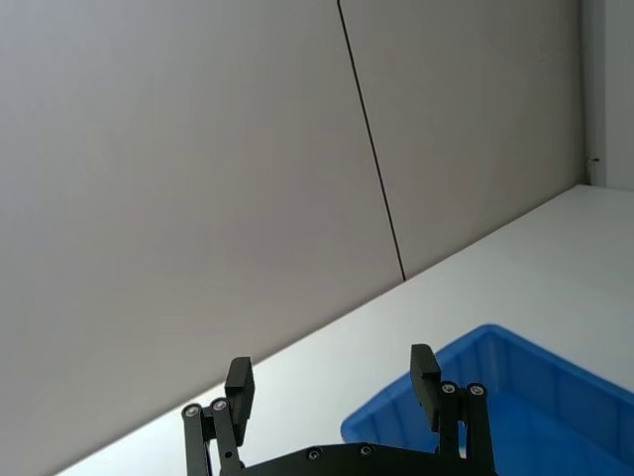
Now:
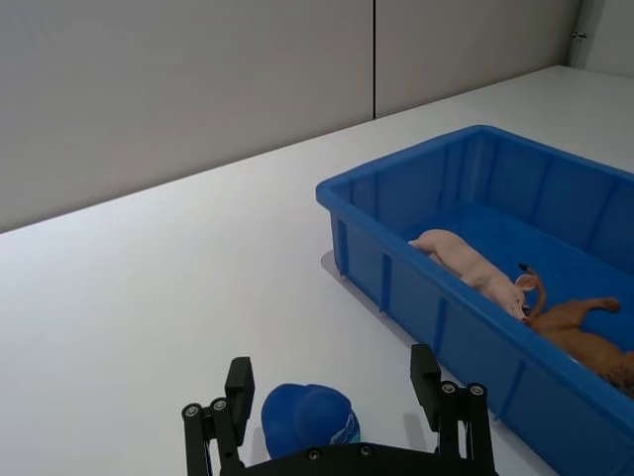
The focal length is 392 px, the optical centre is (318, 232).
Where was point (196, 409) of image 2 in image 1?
on the gripper
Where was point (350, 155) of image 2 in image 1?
[383, 333]
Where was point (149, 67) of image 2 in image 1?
[205, 295]
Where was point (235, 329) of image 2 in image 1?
out of view
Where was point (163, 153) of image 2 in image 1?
[222, 356]
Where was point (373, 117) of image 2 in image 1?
[403, 278]
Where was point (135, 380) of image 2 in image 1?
out of view
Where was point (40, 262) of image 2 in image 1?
out of view
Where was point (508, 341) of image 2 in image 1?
out of view
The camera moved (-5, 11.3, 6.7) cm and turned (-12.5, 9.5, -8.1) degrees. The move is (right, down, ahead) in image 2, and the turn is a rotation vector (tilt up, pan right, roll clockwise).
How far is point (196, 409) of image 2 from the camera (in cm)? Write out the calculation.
Match in image 1: it moves with the camera, so can't triangulate
Estimated depth ≈ 15.2 cm
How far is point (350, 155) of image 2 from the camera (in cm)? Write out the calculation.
Match in image 1: (383, 333)
Lens distortion: small
Without the rotation = (383, 333) rotated by (12.5, -9.5, 8.1) degrees = (308, 248)
Parallax in y = 248 - 155 = 93 px
Pixels from centre = 248 - 232 = 16 px
Depth = (focal length × move down - pixels from centre × move ahead) / parallax = (392 × 11.3 - 16 × 6.7) / 93 = (4429.6 - 107.2) / 93 = 4322.4 / 93 = 46.5 cm
